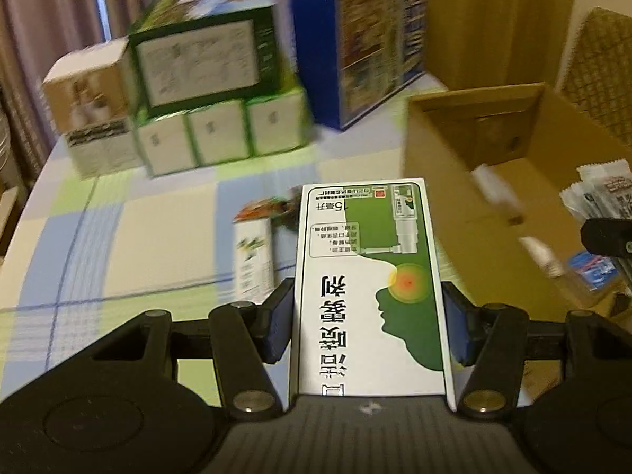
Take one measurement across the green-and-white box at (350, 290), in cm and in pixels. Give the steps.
Actual size ≈ 5.3 cm
Edge pixels: (296, 289), (441, 294)
Size in the image = √((441 - 296)² + (294 - 289)²) = 145 px
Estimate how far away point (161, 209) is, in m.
0.49
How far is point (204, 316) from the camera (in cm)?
37.2
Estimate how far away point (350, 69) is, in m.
0.59
